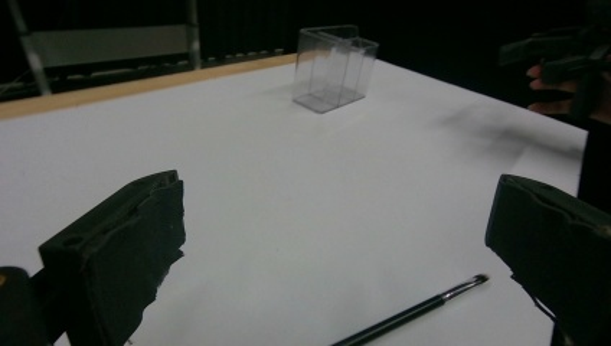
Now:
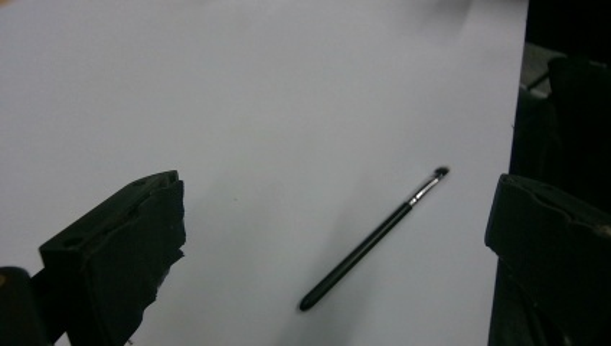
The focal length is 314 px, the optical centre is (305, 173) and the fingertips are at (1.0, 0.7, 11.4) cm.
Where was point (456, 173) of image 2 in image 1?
[496, 284]
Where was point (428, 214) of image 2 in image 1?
[462, 312]
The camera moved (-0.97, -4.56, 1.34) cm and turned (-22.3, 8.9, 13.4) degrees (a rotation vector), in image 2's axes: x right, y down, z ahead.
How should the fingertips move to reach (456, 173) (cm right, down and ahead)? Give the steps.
Match in image 1: (496, 284)
Lens distortion: small
With the camera's turn undone = (496, 284) rotated by (22.3, -8.9, -13.4) degrees = (434, 118)
Parallax in y = 118 − 173 = -55 px
Pixels from centre = 118 − 173 = -55 px
Depth = (focal length × move down − pixels from centre × move ahead) ÷ parallax = (314 × (-4.56) − (-55) × 1.34) ÷ (-55) = (-1431.84 − (-73.7)) ÷ (-55) = -1358.14 ÷ (-55) = 24.7 cm
Right of the camera = (x − centre x) × depth ÷ focal length = (456 − 305) × 24.7 ÷ 314 = 11.9 cm
Down from the camera = (y − centre y) × depth ÷ focal length = (173 − 173) × 24.7 ÷ 314 = 0.0 cm
Offset = (right, down, depth) − fingertips = (11.9, 0.0, 24.7) − (1.0, 0.7, 11.4) = (10.9, -0.7, 13.3) cm
Between the fingers? no
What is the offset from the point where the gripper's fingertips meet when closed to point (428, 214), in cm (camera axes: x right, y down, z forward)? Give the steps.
Match in image 1: (462, 312)
Lens distortion: small
With the camera's turn undone = (462, 312) rotated by (22.3, -8.9, -13.4) degrees = (408, 149)
Parallax in y = 149 − 214 = -65 px
Pixels from centre = 149 − 173 = -24 px
Depth = (focal length × move down − pixels from centre × move ahead) ÷ parallax = (314 × (-4.56) − (-24) × 1.34) ÷ (-65) = (-1431.84 − (-32.16)) ÷ (-65) = -1399.68 ÷ (-65) = 21.5 cm
Right of the camera = (x − centre x) × depth ÷ focal length = (428 − 305) × 21.5 ÷ 314 = 8.4 cm
Down from the camera = (y − centre y) × depth ÷ focal length = (214 − 173) × 21.5 ÷ 314 = 2.8 cm
Offset = (right, down, depth) − fingertips = (8.4, 2.8, 21.5) − (1.0, 0.7, 11.4) = (7.4, 2.1, 10.1) cm
Between the fingers? no
